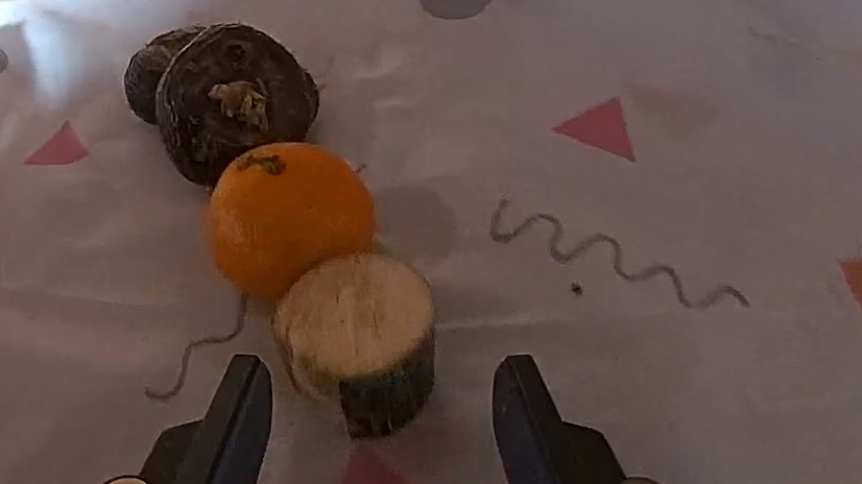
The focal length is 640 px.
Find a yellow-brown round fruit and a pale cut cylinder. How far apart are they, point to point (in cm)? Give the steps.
Yellow-brown round fruit: at (287, 208), depth: about 14.2 cm
Pale cut cylinder: at (356, 325), depth: about 12.5 cm
Offset in the image plane: about 2.8 cm
Depth offset = 14.2 - 12.5 = 1.7 cm
Distance = sqrt(offset in the image plane^2 + depth offset^2) = sqrt(2.8^2 + 1.7^2) = 3.3 cm
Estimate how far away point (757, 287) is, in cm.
13.9
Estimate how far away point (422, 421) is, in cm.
13.2
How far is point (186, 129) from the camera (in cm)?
17.4
